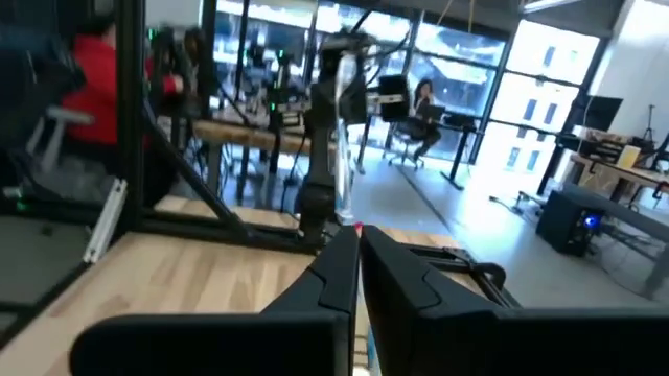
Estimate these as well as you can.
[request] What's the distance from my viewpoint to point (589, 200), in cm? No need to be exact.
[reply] 288 cm
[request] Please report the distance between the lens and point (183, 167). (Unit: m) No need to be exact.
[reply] 0.62 m
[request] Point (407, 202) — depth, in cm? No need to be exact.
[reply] 328 cm
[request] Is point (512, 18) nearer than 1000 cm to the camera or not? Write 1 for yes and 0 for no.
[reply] 1
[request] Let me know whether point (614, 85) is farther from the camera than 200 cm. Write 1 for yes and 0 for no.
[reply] 1
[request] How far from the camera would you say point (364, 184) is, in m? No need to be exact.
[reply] 3.51 m
